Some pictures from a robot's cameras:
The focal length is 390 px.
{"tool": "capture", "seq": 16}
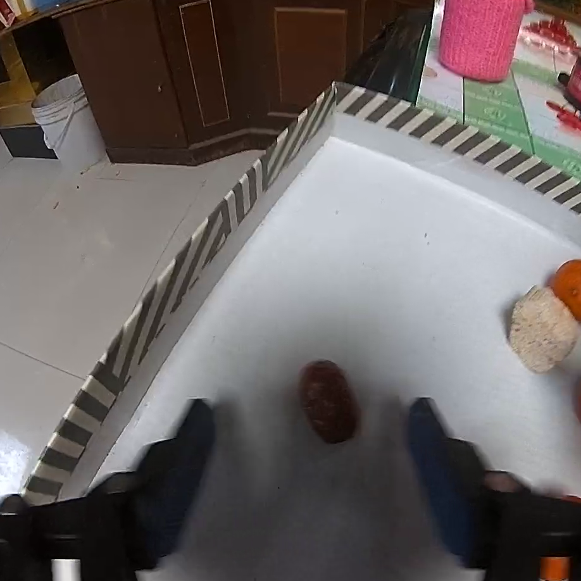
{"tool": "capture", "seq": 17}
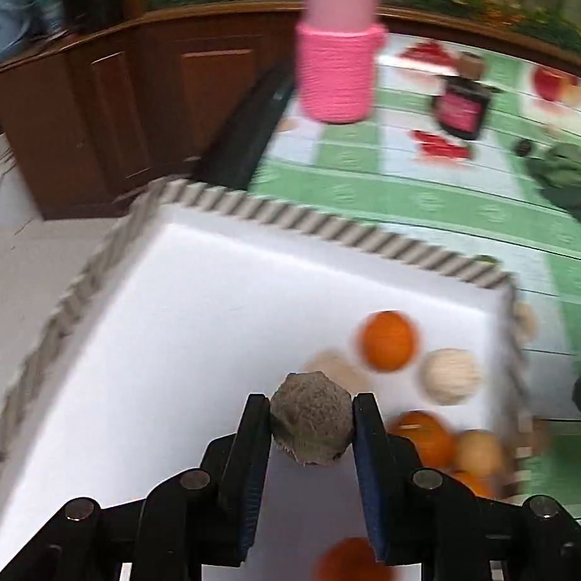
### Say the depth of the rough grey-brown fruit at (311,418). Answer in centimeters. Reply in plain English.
The rough grey-brown fruit at (311,418) sits 10.9 centimeters from the camera.

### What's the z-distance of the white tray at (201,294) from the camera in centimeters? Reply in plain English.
The white tray at (201,294) is at a depth of 21.7 centimeters.

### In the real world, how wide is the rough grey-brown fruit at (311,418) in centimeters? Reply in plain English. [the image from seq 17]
The width of the rough grey-brown fruit at (311,418) is 2.4 centimeters.

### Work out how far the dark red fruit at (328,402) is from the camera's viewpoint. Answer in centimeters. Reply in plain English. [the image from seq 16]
The camera sees the dark red fruit at (328,402) at a depth of 12.1 centimeters.

